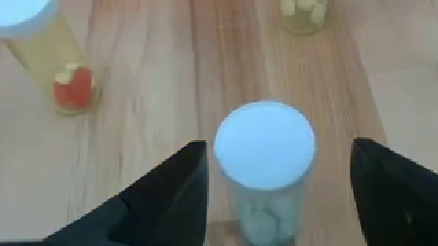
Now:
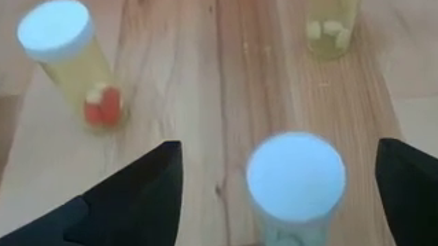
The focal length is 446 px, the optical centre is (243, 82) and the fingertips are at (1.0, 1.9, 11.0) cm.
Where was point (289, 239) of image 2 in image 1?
[262, 213]
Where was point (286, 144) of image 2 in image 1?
[256, 113]
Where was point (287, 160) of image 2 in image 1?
[257, 128]
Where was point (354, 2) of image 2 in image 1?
out of view
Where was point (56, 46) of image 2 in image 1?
[20, 21]
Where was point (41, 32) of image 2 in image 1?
[3, 8]
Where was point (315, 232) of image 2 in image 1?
[287, 204]
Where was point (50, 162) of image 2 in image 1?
[20, 146]
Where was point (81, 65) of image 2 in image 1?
[47, 42]
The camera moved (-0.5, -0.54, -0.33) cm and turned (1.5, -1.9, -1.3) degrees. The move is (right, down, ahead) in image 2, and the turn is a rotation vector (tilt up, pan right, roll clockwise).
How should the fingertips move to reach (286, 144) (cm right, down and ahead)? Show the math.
Same point in image 1: (256, 113)
Lens distortion: small
Without the rotation = (256, 113) rotated by (-1.5, 1.9, 1.3) degrees = (270, 125)
Parallax in y = 125 − 144 = -19 px
Pixels from centre = 125 − 82 = 43 px
Depth = (focal length × move down − pixels from centre × move ahead) ÷ parallax = (446 × (-0.54) − 43 × (-0.33)) ÷ (-19) = (-240.84 − (-14.19)) ÷ (-19) = -226.65 ÷ (-19) = 11.9 cm
Right of the camera = (x − centre x) × depth ÷ focal length = (286 − 243) × 11.9 ÷ 446 = 1.1 cm
Down from the camera = (y − centre y) × depth ÷ focal length = (144 − 82) × 11.9 ÷ 446 = 1.7 cm
Offset = (right, down, depth) − fingertips = (1.1, 1.7, 11.9) − (1.0, 1.9, 11.0) = (0.1, -0.2, 0.9) cm
Is that point where the fingertips would close? maybe
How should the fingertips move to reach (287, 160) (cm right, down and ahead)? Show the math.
Same point in image 1: (257, 128)
Lens distortion: small
Without the rotation = (257, 128) rotated by (-1.5, 1.9, 1.3) degrees = (271, 140)
Parallax in y = 140 − 160 = -20 px
Pixels from centre = 140 − 82 = 58 px
Depth = (focal length × move down − pixels from centre × move ahead) ÷ parallax = (446 × (-0.54) − 58 × (-0.33)) ÷ (-20) = (-240.84 − (-19.14)) ÷ (-20) = -221.7 ÷ (-20) = 11.1 cm
Right of the camera = (x − centre x) × depth ÷ focal length = (287 − 243) × 11.1 ÷ 446 = 1.1 cm
Down from the camera = (y − centre y) × depth ÷ focal length = (160 − 82) × 11.1 ÷ 446 = 1.9 cm
Offset = (right, down, depth) − fingertips = (1.1, 1.9, 11.1) − (1.0, 1.9, 11.0) = (0.1, 0.0, 0.1) cm
Is that point where the fingertips would close? yes
